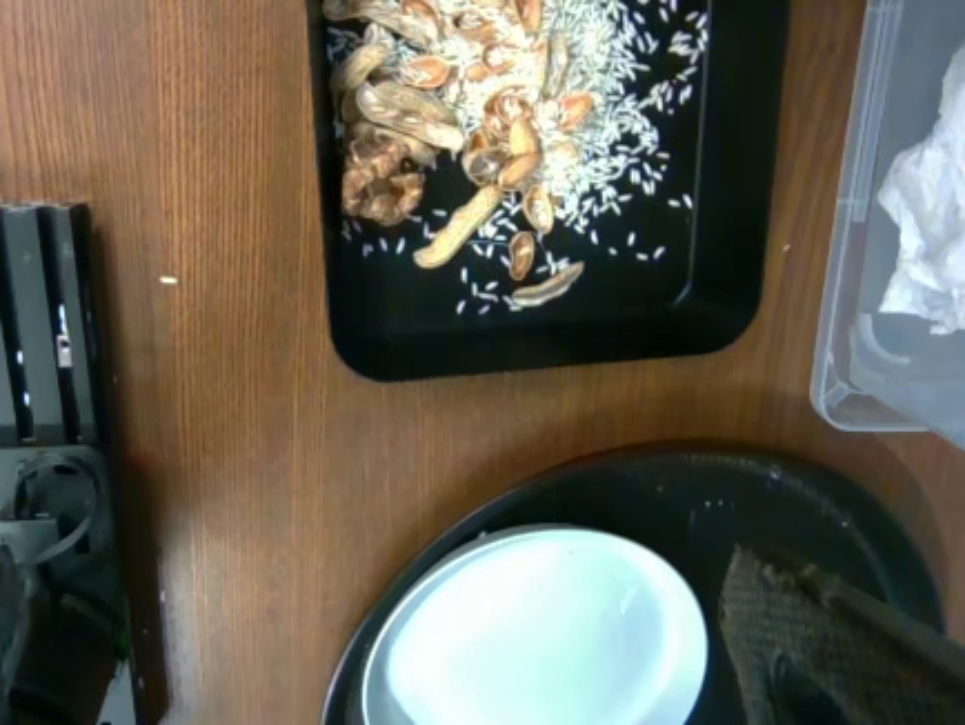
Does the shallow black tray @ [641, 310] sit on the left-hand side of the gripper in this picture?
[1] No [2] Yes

[1] No

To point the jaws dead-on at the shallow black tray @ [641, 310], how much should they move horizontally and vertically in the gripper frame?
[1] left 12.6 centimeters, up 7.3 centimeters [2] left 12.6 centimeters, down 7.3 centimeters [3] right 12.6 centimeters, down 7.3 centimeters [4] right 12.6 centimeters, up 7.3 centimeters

[3] right 12.6 centimeters, down 7.3 centimeters

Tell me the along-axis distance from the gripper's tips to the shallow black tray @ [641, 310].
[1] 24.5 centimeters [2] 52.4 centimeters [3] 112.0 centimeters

[1] 24.5 centimeters

